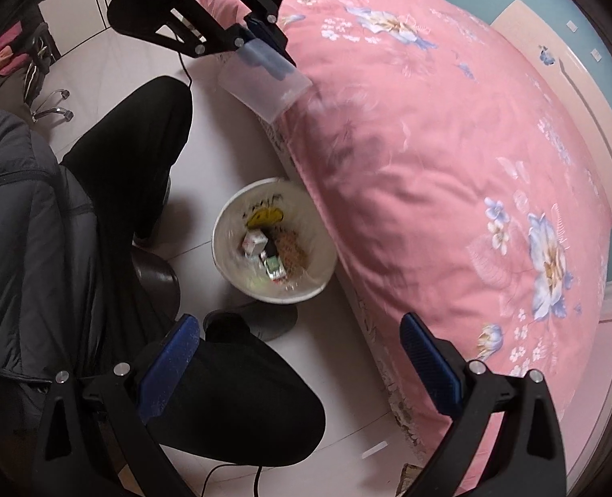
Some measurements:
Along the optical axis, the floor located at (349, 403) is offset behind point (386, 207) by 396 mm.
